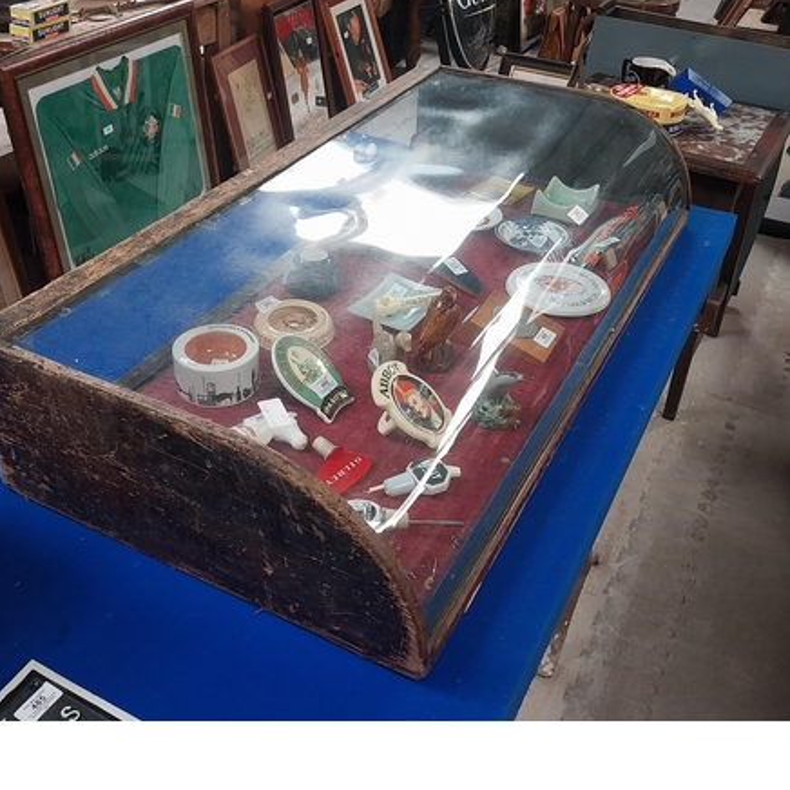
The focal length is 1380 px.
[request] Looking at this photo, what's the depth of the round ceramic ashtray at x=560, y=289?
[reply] 252.9 centimeters or so.
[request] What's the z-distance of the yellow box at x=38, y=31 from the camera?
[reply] Maybe 323.7 centimeters.
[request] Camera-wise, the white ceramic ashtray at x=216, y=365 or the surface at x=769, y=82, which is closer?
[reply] That's the white ceramic ashtray at x=216, y=365.
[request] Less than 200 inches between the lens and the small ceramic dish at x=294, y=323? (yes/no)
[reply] Yes.
